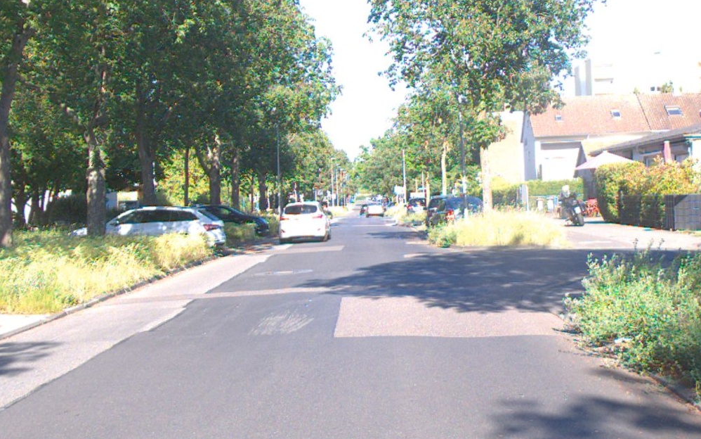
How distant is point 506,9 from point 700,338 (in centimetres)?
2534

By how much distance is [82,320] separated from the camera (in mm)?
16341

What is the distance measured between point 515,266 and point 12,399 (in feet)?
48.7

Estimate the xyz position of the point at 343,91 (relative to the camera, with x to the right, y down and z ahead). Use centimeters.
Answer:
(-39, -701, 6508)

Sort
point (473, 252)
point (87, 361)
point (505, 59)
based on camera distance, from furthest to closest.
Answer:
1. point (505, 59)
2. point (473, 252)
3. point (87, 361)

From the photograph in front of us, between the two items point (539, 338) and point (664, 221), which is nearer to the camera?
point (539, 338)

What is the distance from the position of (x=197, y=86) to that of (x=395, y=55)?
8876 millimetres

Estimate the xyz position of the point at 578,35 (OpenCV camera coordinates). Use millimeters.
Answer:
(6769, -5193, 33337)

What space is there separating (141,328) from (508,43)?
20.7m

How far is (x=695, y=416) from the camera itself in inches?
311

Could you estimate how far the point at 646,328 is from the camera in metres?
10.2

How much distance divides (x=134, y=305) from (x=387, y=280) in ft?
15.1

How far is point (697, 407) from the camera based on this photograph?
8.28 metres

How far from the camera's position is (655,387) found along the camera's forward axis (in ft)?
29.5

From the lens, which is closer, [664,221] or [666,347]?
[666,347]

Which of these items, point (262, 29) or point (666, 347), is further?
point (262, 29)

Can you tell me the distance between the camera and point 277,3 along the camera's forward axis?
40.1 m

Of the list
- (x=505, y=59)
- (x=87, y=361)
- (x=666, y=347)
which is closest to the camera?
(x=666, y=347)

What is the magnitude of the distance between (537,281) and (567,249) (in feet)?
29.0

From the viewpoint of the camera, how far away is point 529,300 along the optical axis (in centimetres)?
1679

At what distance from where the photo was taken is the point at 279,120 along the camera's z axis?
2577 inches

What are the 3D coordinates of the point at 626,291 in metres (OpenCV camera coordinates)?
(2.99, 0.74, 12.20)

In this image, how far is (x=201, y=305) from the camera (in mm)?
17468
